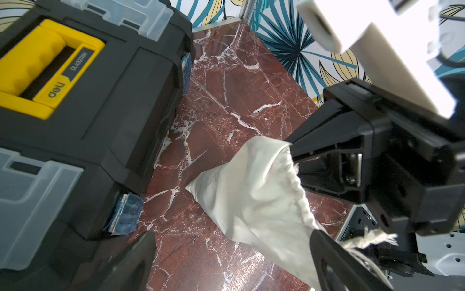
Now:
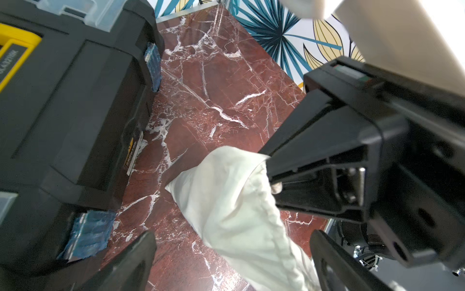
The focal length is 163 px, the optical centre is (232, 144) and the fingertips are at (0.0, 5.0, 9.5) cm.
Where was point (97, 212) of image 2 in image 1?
[134, 195]
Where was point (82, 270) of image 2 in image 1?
[118, 245]
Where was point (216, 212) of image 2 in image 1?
[249, 187]
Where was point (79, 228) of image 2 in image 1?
[121, 207]
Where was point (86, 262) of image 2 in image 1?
[121, 239]
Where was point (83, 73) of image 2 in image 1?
[136, 74]
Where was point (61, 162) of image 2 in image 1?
[116, 147]
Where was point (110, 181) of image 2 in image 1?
[145, 170]
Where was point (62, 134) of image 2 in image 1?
[118, 124]
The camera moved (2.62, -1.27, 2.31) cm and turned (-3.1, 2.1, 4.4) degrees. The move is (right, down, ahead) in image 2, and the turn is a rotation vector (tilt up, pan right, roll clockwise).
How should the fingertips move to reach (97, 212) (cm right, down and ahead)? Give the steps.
Same point in image 1: (134, 195)
Lens distortion: small
Corrected for the turn = (134, 195) rotated by (3.1, -2.1, -4.4) degrees = (131, 194)
Disparity in x = 131 − 97 = 34 px
Pixels from centre = 131 − 232 = -101 px
Depth = (focal length × move right − pixels from centre × move ahead) / disparity = (163 × 2.62 − (-101) × 2.31) / 34 = (427.06 − (-233.31)) / 34 = 660.37 / 34 = 19.4 cm
Right of the camera ≈ -16.0 cm
Down from the camera ≈ 7.5 cm
Offset = (right, down, depth) − fingertips = (-16.0, 7.5, 19.4) − (0.0, 5.0, 9.5) = (-16.0, 2.5, 9.9) cm
Is that point where the fingertips would close? no
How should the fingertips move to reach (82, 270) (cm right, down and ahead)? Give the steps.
Same point in image 1: (118, 245)
Lens distortion: small
Corrected for the turn = (118, 245) rotated by (3.1, -2.1, -4.4) degrees = (121, 244)
Disparity in x = 121 − 82 = 39 px
Pixels from centre = 121 − 232 = -111 px
Depth = (focal length × move right − pixels from centre × move ahead) / disparity = (163 × 2.62 − (-111) × 2.31) / 39 = (427.06 − (-256.41)) / 39 = 683.47 / 39 = 17.5 cm
Right of the camera ≈ -16.1 cm
Down from the camera ≈ 12.6 cm
Offset = (right, down, depth) − fingertips = (-16.1, 12.6, 17.5) − (0.0, 5.0, 9.5) = (-16.1, 7.6, 8.0) cm
Is that point where the fingertips would close? no
